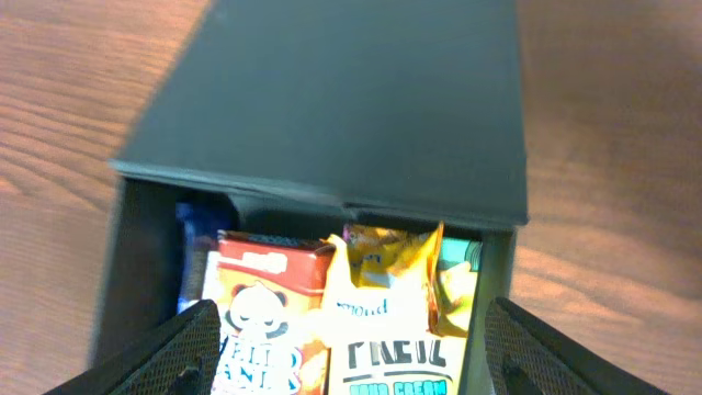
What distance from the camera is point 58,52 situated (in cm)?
28.6

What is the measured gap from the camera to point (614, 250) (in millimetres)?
215

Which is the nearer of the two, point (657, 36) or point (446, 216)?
point (446, 216)

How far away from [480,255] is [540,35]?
15.1 cm

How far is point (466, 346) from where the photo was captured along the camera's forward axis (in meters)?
0.195

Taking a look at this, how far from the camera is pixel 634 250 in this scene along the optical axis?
21.3 centimetres

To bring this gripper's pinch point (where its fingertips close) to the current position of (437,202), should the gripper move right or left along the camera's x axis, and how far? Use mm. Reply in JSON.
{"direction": "right", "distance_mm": 40}

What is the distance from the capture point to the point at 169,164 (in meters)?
0.176

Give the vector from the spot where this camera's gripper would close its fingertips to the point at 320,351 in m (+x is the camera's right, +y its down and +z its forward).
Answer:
(-0.015, 0.053, 0.105)

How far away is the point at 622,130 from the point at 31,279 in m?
0.434

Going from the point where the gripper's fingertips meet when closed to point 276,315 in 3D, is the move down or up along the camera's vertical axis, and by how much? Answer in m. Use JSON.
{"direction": "down", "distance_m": 0.031}

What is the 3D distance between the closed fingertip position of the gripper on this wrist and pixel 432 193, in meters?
0.082

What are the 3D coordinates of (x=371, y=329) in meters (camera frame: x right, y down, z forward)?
(0.012, 0.066, 0.176)

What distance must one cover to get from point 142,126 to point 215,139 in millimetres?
43

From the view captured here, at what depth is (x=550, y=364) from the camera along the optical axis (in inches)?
2.46

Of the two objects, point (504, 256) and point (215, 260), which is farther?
point (215, 260)

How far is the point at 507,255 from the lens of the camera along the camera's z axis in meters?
0.158

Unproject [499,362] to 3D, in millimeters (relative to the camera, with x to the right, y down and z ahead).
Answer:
(35, 39, 82)

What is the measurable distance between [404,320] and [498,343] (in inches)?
3.48

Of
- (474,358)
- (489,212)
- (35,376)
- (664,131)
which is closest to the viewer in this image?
(489,212)

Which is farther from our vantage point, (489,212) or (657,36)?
(657,36)

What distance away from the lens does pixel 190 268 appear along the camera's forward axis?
22.0cm

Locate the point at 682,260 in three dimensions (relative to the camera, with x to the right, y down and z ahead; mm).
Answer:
(199, 38, 209)

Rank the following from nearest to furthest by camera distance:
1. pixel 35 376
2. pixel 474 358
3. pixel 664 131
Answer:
pixel 474 358 → pixel 664 131 → pixel 35 376

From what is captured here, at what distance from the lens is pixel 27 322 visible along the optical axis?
10.71 inches

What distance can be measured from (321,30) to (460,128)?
108mm

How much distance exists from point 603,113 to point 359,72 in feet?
0.518
